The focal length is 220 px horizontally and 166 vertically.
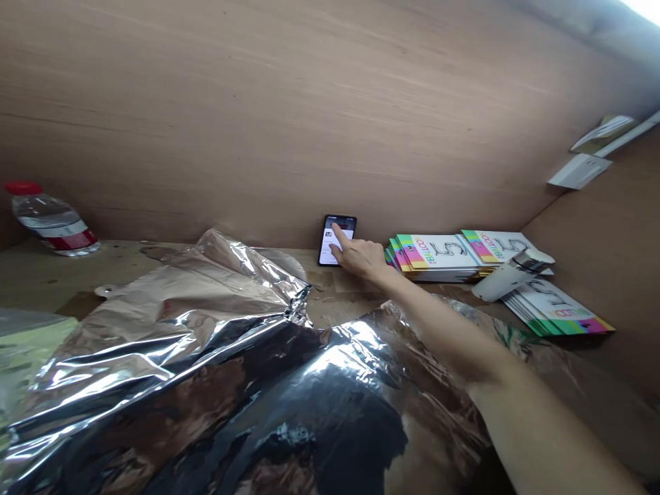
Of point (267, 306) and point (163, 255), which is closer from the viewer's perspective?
point (267, 306)

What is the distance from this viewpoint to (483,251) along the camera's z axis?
510 mm

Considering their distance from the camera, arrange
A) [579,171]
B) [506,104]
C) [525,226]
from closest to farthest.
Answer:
[506,104] < [579,171] < [525,226]

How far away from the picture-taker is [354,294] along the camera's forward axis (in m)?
0.477

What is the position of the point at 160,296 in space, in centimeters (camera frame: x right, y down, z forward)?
(-28.4, 11.0, 39.4)

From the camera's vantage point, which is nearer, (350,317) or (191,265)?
(350,317)

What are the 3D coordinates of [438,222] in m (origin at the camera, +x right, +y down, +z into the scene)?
(0.308, -0.094, 0.586)

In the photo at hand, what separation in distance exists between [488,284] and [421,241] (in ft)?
0.710

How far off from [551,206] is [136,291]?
969 mm

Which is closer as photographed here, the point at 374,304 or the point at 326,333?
the point at 326,333

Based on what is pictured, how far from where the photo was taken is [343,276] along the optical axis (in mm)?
522

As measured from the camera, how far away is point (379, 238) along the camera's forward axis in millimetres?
574

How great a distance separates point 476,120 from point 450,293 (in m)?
0.487

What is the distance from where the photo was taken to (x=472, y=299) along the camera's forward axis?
1.704 ft

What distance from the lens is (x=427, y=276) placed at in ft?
1.714

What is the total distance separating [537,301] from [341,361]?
0.482 metres

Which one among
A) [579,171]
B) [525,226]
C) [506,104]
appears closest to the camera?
[506,104]

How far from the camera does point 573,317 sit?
0.424 metres

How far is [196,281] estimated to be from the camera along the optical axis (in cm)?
43.6

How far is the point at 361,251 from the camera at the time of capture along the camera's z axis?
16.84 inches

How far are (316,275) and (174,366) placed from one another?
0.293 metres

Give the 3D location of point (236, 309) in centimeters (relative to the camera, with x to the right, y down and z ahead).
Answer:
(-15.9, 14.2, 38.8)

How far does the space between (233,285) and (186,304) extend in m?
0.079
